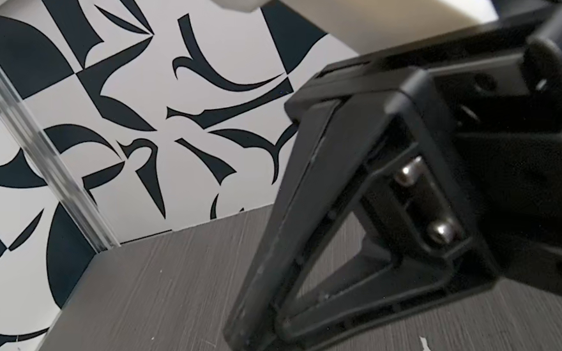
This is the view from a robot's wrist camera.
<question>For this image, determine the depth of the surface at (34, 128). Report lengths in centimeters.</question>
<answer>73.1 centimeters.</answer>
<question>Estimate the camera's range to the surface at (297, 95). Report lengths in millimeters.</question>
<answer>174 millimeters.</answer>
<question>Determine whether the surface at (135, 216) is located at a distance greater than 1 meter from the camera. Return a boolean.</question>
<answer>False</answer>
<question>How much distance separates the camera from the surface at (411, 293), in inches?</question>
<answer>5.2 inches.</answer>
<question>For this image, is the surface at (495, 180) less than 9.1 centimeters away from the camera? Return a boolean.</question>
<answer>False</answer>
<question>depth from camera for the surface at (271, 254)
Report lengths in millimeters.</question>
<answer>126 millimeters.</answer>
